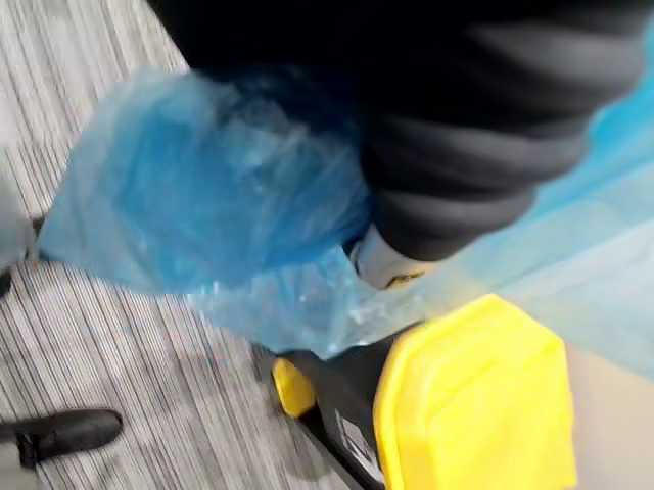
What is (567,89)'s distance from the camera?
4.0cm

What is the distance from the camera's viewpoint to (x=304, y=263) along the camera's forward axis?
0.350 feet

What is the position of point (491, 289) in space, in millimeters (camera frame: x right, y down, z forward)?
(57, 14, 115)

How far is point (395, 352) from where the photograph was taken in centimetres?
30.8

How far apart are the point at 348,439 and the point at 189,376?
33.4cm

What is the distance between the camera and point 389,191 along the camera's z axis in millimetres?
62

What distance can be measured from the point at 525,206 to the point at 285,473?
0.811 metres

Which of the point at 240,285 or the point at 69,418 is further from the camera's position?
the point at 69,418

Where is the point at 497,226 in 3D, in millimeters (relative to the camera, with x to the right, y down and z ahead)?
(32, -5, 62)

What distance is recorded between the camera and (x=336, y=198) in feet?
0.278

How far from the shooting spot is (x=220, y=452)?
612 mm

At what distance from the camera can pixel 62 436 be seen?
48.7 cm

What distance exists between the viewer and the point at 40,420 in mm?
479

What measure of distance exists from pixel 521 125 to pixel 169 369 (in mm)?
666

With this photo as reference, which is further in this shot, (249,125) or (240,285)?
(240,285)

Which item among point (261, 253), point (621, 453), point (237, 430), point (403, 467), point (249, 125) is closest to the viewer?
point (249, 125)

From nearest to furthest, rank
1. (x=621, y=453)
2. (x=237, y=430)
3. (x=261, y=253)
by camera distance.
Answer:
(x=261, y=253) < (x=621, y=453) < (x=237, y=430)

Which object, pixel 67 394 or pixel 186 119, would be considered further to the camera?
pixel 67 394

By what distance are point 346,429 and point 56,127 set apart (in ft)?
2.109

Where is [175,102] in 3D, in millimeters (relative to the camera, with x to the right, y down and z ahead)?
(-41, -38, 78)

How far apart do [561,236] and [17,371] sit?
700 mm

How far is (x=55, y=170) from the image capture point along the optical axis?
0.489 meters

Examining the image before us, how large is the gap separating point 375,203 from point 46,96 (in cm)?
66.1
